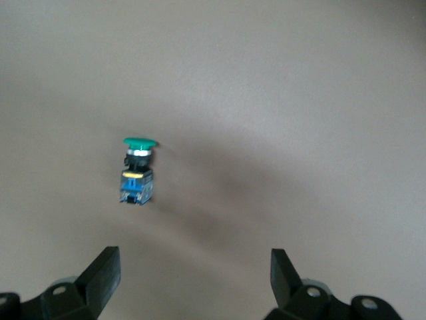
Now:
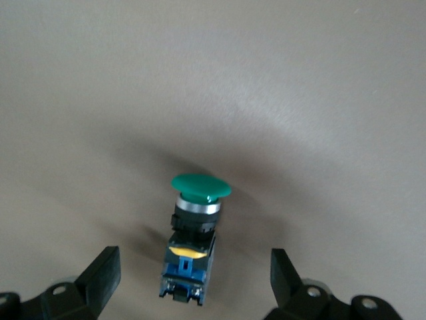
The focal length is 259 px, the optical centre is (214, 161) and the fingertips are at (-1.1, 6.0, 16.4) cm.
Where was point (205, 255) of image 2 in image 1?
[141, 176]
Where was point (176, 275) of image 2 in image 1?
[127, 189]
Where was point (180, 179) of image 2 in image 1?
[128, 138]
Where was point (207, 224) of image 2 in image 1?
[142, 161]
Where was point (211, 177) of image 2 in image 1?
[146, 138]
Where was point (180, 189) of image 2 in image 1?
[127, 143]
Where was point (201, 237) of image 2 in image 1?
[140, 169]
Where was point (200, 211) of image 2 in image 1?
[138, 154]
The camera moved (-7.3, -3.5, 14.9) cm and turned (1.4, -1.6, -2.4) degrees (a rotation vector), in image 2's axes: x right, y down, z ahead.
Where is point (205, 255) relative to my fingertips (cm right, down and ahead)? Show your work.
Same point in image 1: (141, 176)
Lens distortion: small
With the camera's turn undone = (141, 176) rotated by (-1.4, 1.6, 2.4) degrees = (148, 179)
Disparity in y = 179 − 255 = -76 px
Pixels from centre = 179 − 161 = 18 px
Depth = (focal length × move down − pixels from centre × move ahead) ÷ disparity = (259 × (-3.5) − 18 × 14.9) ÷ (-76) = (-906.5 − 268.2) ÷ (-76) = -1174.7 ÷ (-76) = 15.5 cm
Right of the camera = (x − centre x) × depth ÷ focal length = (205 − 214) × 15.5 ÷ 259 = -0.5 cm
Down from the camera = (y − centre y) × depth ÷ focal length = (255 − 161) × 15.5 ÷ 259 = 5.6 cm
From the fingertips = (right, down, depth) − fingertips = (-0.5, 5.6, 15.5) − (-1.1, 6.0, 16.4) = (0.6, -0.4, -0.9) cm
Between the fingers? yes
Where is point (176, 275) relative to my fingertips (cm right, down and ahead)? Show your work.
Same point in image 1: (127, 189)
Lens distortion: small
With the camera's turn undone = (127, 189) rotated by (-1.4, 1.6, 2.4) degrees = (134, 192)
Disparity in y = 192 − 275 = -83 px
Pixels from centre = 192 − 161 = 31 px
Depth = (focal length × move down − pixels from centre × move ahead) ÷ disparity = (259 × (-3.5) − 31 × 14.9) ÷ (-83) = (-906.5 − 461.9) ÷ (-83) = -1368.4 ÷ (-83) = 16.5 cm
Right of the camera = (x − centre x) × depth ÷ focal length = (176 − 214) × 16.5 ÷ 259 = -2.4 cm
Down from the camera = (y − centre y) × depth ÷ focal length = (275 − 161) × 16.5 ÷ 259 = 7.3 cm
From the fingertips = (right, down, depth) − fingertips = (-2.4, 7.3, 16.5) − (-1.1, 6.0, 16.4) = (-1.3, 1.3, 0.1) cm
Between the fingers? maybe
